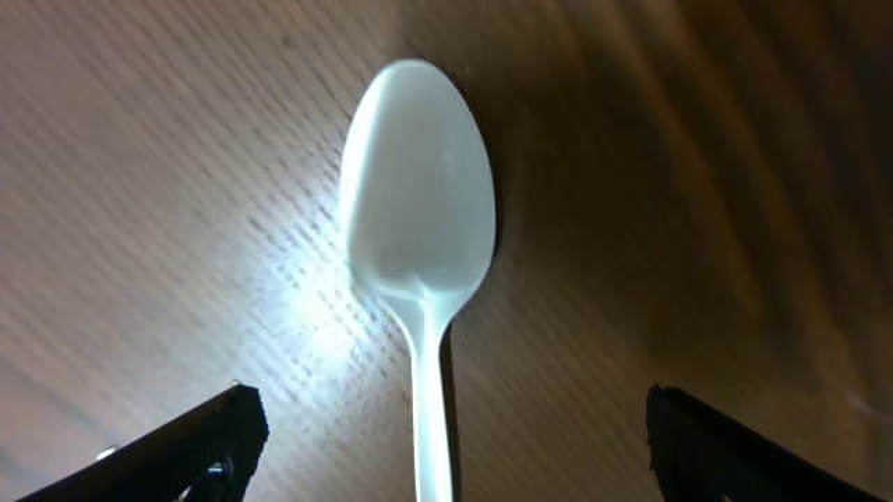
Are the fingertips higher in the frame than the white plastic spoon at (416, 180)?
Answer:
No
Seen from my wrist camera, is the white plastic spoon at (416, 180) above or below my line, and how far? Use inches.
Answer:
Up: 1.6 inches
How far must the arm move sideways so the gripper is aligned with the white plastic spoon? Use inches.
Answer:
Left: 0.3 inches
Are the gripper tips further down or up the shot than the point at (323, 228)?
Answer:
Down
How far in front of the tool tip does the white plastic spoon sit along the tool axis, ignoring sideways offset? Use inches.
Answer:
Around 1.4 inches
